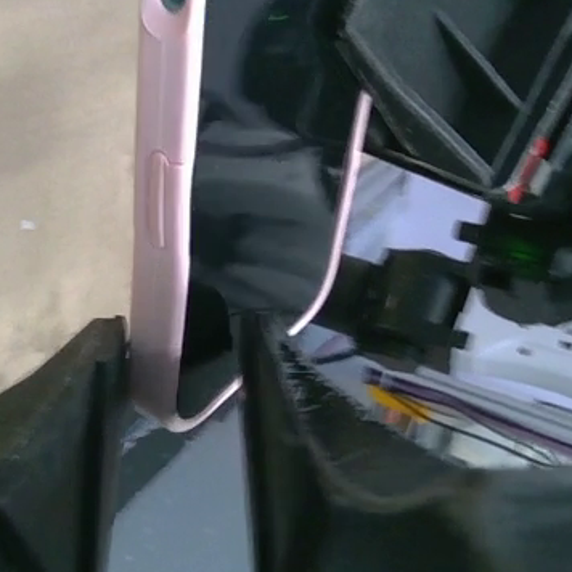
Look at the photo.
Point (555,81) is 19.2 centimetres above the table.
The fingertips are 14.5 centimetres off the table.
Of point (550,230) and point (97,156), point (97,156) is lower.
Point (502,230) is 17.1 centimetres above the table.
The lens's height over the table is 21.9 centimetres.
